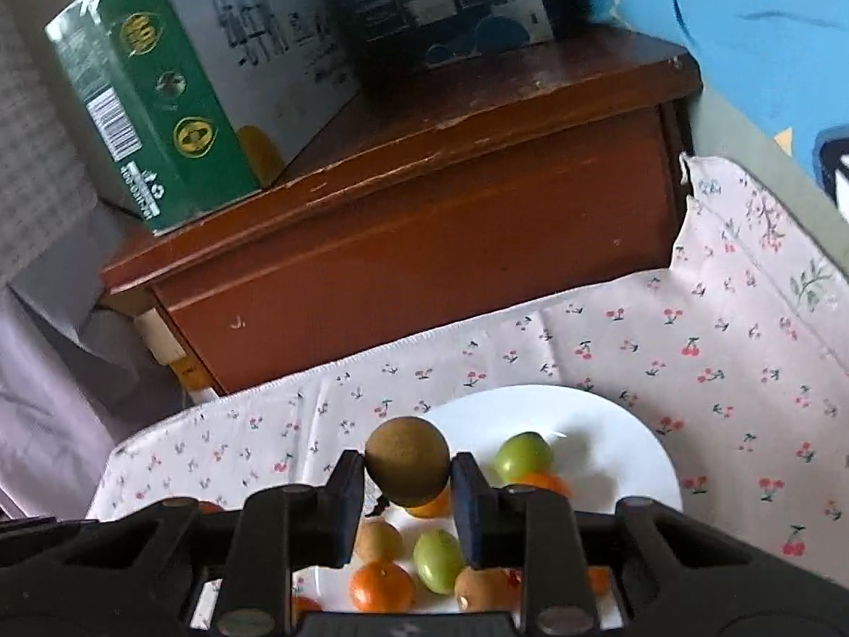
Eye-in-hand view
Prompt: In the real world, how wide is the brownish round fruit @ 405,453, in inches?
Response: Around 0.9in.

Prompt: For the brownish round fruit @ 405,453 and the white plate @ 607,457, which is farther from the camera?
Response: The white plate.

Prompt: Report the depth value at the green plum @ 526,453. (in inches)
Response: Around 11.3in.

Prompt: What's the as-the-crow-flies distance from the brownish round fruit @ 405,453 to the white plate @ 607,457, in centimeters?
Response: Around 19.0cm.

